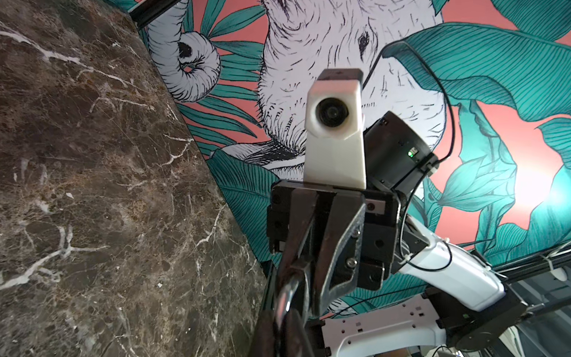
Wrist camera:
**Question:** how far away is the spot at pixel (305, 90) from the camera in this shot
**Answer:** 0.655 m.

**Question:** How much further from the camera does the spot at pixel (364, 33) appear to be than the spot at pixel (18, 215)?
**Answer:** 0.389 m.

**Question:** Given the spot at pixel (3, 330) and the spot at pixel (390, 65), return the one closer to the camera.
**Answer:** The spot at pixel (3, 330).

